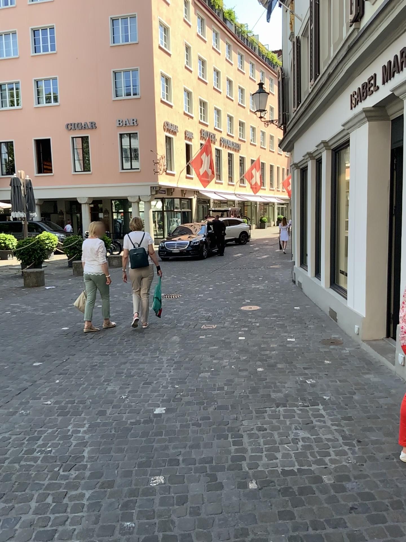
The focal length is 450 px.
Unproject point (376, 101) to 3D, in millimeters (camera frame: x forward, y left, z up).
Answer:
(4504, -1721, 1671)

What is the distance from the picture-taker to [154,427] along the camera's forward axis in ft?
11.3

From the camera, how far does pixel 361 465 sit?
9.12 ft

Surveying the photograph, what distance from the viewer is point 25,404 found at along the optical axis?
13.1 ft

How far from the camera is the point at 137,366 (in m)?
4.89

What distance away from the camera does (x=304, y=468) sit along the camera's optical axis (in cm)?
279

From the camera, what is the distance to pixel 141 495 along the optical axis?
261cm

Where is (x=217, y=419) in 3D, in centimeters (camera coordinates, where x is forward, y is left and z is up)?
(352, -11, -117)

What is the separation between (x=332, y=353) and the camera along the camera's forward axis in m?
4.95

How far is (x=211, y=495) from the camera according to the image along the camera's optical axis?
2.57m

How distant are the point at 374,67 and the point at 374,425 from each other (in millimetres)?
3619

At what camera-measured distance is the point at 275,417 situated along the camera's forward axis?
3.51m

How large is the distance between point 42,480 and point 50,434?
0.64 meters

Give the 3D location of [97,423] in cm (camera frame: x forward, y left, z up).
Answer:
(356, 84, -121)
